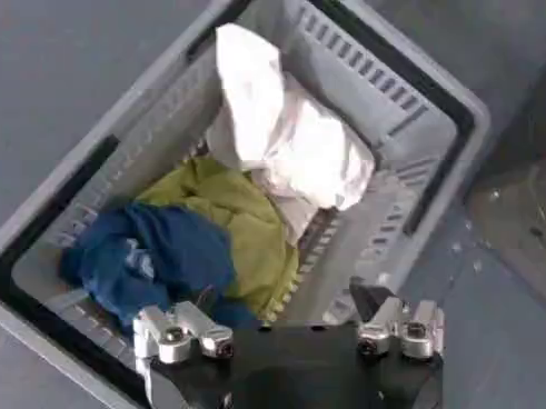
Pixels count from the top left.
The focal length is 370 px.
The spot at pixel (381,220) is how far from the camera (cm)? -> 42.5 cm
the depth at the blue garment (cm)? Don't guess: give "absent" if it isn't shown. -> 37.7 cm
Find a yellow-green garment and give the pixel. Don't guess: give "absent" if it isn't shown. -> (242,223)
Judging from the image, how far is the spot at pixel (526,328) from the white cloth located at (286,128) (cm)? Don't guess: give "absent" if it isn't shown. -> 51.5 cm
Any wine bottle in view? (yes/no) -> no
